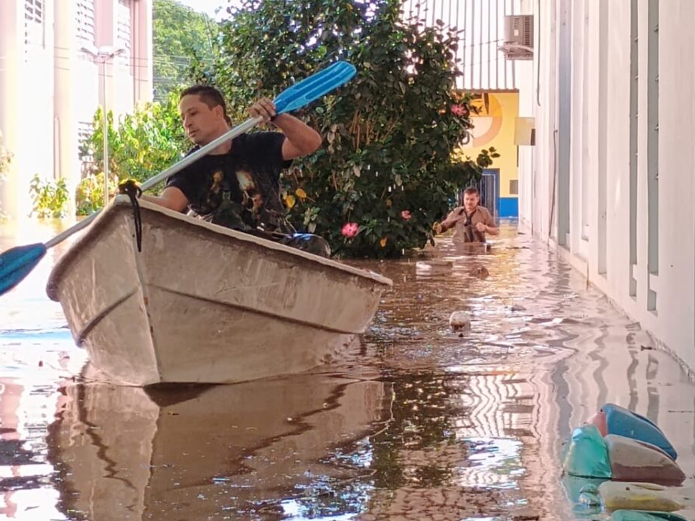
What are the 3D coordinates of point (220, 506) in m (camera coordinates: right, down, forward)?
(-0.38, 0.74, 3.63)

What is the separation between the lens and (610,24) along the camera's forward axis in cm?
1095

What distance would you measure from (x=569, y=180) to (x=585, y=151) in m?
2.74

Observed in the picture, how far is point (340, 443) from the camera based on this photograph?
463 cm

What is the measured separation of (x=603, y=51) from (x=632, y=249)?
10.6 feet

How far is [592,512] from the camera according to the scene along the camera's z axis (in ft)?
11.6

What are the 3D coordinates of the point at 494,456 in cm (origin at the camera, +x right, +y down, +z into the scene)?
(52, 70, 433)

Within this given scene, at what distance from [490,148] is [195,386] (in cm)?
1113

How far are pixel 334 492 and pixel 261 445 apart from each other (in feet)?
2.80

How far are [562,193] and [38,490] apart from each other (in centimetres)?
1391

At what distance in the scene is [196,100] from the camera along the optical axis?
6873 mm

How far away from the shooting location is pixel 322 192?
1584cm

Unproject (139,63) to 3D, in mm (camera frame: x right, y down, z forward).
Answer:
(-8112, -7667, 47128)

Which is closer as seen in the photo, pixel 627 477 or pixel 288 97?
pixel 627 477

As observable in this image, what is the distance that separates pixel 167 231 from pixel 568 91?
11590mm

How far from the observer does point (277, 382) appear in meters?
6.27

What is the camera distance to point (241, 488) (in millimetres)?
3867

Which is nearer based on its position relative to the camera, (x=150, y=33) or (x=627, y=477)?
(x=627, y=477)

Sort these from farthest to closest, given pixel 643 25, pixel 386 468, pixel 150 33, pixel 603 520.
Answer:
pixel 150 33, pixel 643 25, pixel 386 468, pixel 603 520

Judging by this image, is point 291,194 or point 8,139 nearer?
point 291,194

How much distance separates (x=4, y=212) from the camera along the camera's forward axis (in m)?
30.5

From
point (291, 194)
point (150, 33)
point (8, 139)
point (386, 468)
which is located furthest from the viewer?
point (150, 33)

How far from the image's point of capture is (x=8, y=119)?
30639 mm
